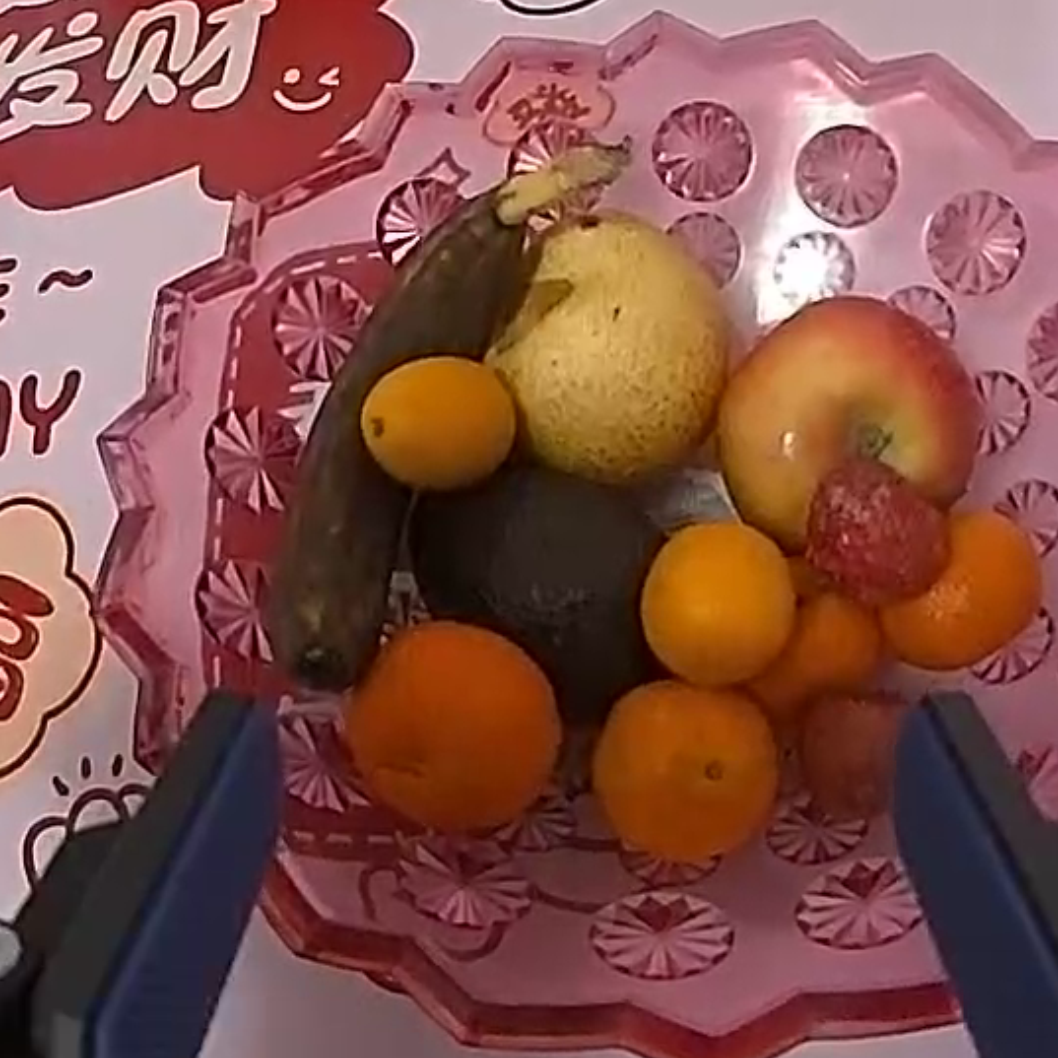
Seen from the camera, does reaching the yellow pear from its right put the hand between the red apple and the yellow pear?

yes

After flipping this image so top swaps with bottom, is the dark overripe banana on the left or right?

left

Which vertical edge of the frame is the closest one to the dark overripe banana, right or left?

left

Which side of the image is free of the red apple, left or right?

left

